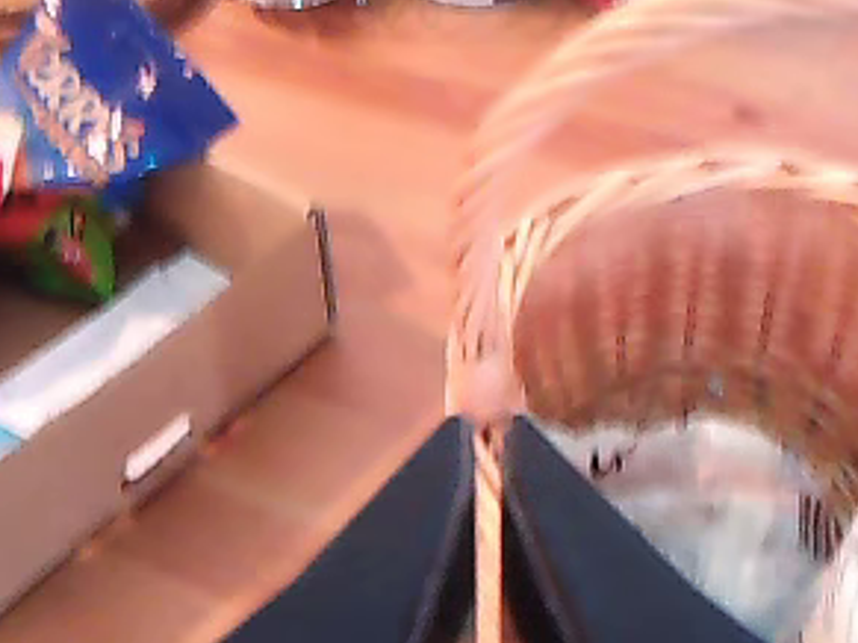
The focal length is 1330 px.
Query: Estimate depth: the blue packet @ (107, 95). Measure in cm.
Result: about 53.7cm
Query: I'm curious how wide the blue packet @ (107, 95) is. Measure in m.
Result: about 0.082m
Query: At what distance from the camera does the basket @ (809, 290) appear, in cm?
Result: about 46.4cm
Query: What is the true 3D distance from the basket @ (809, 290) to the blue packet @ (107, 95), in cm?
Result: about 28.3cm
